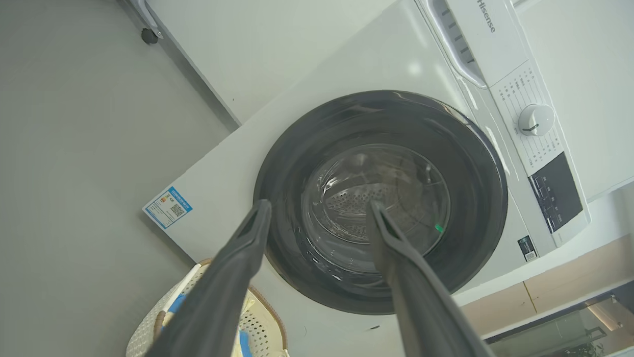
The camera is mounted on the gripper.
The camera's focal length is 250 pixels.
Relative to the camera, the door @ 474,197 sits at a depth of 18 inches.
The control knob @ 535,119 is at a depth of 17 inches.
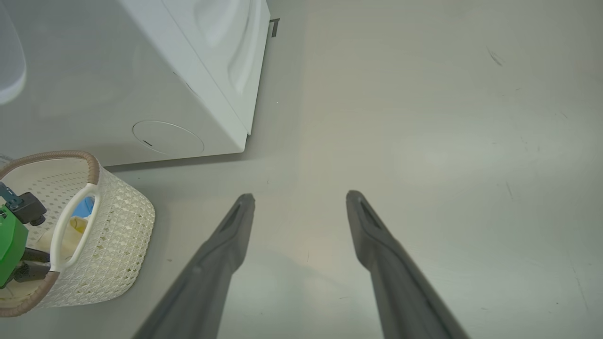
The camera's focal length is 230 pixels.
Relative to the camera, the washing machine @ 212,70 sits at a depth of 13 inches.
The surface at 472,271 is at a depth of 11 inches.
